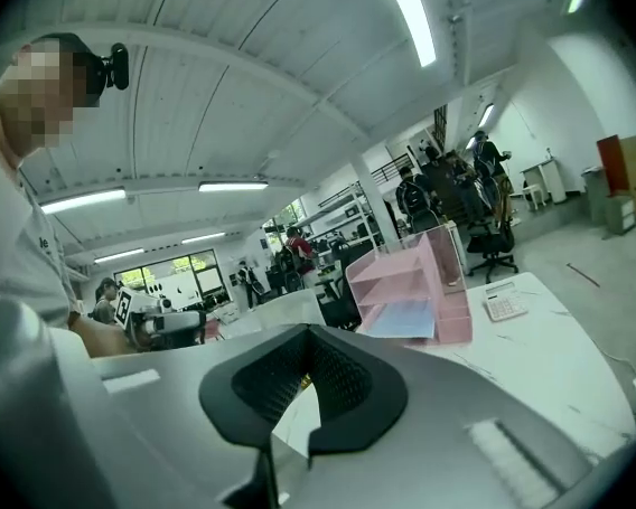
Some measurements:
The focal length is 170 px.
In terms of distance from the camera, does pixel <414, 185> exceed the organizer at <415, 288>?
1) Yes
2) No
1

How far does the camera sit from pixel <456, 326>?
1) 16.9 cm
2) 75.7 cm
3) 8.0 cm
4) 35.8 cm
4

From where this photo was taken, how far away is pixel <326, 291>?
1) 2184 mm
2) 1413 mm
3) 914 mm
1

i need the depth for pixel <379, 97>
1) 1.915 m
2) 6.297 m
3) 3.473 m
1

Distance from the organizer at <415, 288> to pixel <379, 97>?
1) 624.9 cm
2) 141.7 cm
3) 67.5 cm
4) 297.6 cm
4

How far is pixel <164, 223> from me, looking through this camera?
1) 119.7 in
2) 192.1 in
1

